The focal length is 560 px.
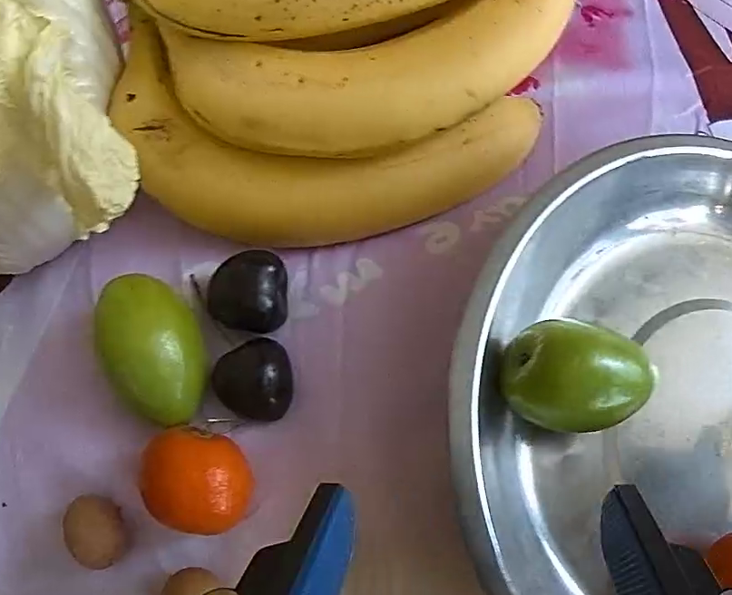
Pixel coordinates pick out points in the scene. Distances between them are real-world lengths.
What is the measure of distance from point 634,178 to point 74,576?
260 millimetres

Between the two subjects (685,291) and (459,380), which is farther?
(685,291)

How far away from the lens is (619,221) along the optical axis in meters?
0.20

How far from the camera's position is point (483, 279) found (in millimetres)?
172

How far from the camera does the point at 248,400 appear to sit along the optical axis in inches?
7.12

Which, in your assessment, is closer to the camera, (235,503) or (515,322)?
(235,503)

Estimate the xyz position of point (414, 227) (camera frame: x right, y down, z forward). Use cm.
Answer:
(1.9, -2.8, 21.9)

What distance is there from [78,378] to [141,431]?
0.117ft

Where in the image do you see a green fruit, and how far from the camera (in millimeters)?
[575, 375], 154 millimeters

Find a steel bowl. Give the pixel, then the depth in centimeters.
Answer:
(549, 238), 18.5 centimeters

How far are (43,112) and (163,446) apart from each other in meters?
0.10

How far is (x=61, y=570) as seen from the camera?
0.17 meters

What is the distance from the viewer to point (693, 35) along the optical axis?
267 millimetres

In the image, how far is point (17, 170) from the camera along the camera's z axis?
0.14m

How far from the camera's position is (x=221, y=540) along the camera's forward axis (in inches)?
6.85

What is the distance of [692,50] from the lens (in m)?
0.26

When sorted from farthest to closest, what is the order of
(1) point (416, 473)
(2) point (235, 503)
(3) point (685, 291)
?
1. (3) point (685, 291)
2. (1) point (416, 473)
3. (2) point (235, 503)

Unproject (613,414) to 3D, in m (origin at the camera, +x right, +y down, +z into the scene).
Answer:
(0.076, 0.036, 0.156)

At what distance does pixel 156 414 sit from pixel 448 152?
0.458 ft

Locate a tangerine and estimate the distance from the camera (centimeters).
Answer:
(196, 481), 15.5 centimeters
